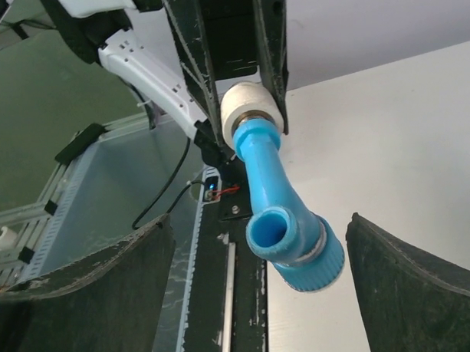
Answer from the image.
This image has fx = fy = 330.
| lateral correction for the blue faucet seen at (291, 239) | right |
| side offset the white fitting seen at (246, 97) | 0.9 centimetres left |
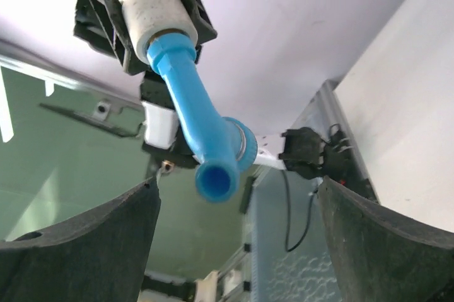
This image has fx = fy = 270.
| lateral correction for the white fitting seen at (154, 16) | left |
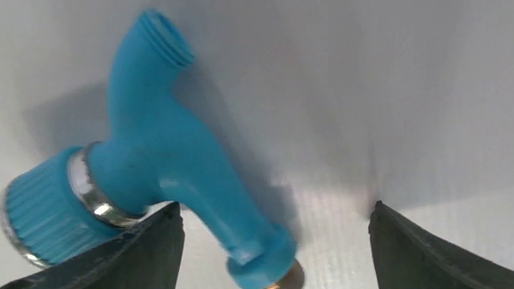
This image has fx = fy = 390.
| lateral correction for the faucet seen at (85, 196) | left |
